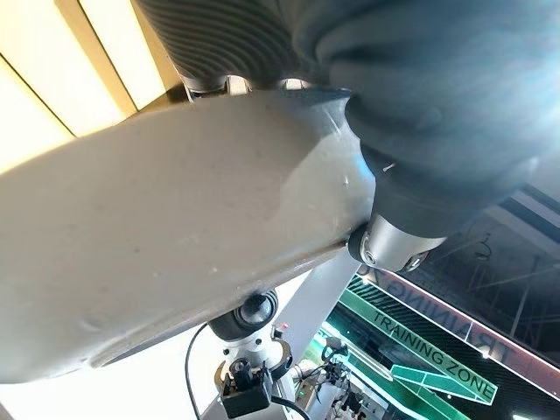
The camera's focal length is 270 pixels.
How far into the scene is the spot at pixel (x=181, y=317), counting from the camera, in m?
0.088
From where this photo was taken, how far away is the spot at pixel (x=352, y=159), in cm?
9.7
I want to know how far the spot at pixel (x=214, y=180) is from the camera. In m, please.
0.079
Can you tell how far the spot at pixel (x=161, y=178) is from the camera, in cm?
7.5
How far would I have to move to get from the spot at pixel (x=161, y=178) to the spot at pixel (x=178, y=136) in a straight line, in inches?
0.5
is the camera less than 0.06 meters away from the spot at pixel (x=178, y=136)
nope
